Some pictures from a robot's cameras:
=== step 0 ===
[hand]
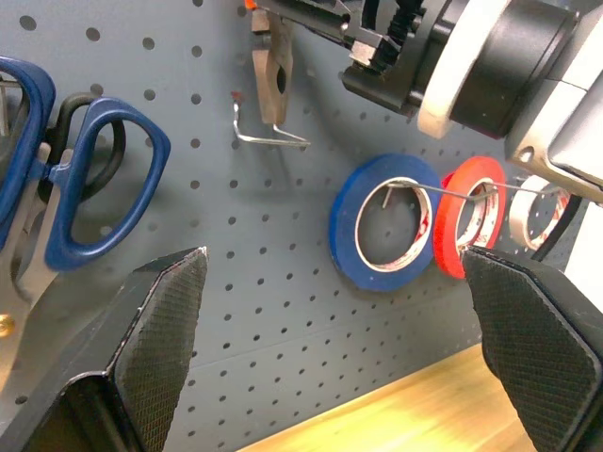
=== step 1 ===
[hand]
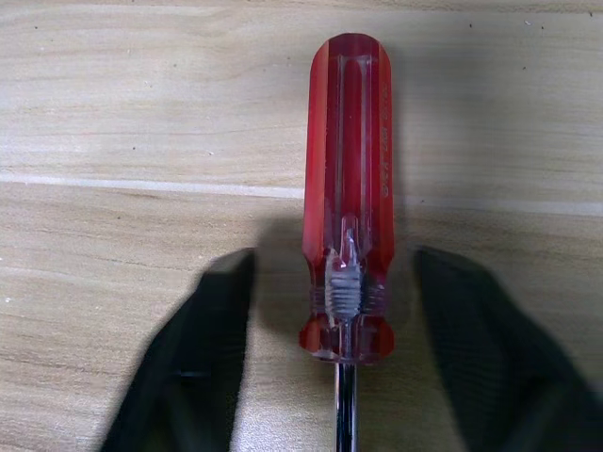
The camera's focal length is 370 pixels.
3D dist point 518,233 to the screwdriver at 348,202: 5.5 cm
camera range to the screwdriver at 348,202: 9.5 cm
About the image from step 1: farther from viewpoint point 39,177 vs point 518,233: point 39,177
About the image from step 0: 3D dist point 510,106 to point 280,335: 24.6 cm
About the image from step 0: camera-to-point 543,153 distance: 12.1 cm
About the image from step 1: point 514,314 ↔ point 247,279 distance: 6.3 cm
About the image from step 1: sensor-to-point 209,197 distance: 12.1 cm
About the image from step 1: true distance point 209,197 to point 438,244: 7.3 cm
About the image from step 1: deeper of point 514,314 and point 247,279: point 247,279
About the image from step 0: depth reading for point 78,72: 18.0 cm
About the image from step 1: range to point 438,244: 10.9 cm
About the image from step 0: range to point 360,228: 30.7 cm
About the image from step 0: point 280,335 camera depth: 31.5 cm
